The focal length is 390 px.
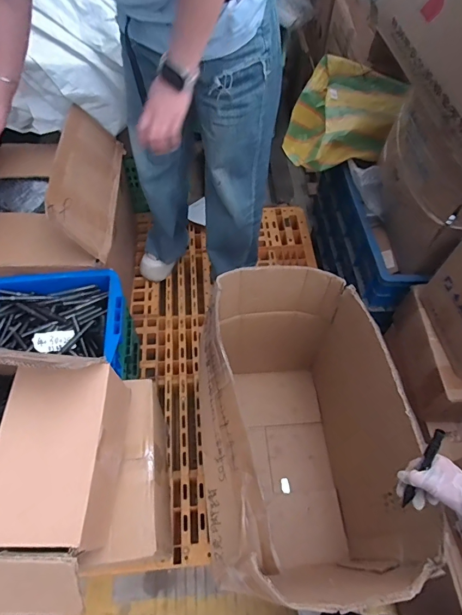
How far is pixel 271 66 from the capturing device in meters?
0.791

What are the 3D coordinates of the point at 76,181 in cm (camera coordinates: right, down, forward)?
(-39.3, -32.1, 100.2)

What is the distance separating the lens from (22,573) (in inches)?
21.15

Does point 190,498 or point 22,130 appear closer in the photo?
point 190,498

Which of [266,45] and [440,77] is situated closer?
[440,77]

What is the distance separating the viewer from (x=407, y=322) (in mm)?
1029

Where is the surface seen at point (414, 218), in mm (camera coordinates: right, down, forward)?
(420, -203, 902)

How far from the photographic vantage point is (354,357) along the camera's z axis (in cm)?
90.7

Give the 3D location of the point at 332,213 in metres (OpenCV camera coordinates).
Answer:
(0.341, -0.315, 1.324)

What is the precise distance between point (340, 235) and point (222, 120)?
1.966 feet

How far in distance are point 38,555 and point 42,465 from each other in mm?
118

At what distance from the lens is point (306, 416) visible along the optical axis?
44.57 inches

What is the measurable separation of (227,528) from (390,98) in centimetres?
119.5

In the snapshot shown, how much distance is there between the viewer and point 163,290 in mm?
1375

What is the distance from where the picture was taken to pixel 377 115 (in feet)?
3.833

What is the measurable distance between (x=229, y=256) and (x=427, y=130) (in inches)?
22.97

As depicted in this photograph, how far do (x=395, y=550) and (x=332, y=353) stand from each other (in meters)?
0.437

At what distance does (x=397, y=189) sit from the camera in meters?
0.932

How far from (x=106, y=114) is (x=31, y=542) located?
1097mm

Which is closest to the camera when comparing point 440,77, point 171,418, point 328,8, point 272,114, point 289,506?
point 440,77

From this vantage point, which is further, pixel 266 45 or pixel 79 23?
pixel 79 23

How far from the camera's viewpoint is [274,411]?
3.718 feet

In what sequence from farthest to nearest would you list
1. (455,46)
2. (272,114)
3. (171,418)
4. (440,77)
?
(171,418)
(272,114)
(440,77)
(455,46)
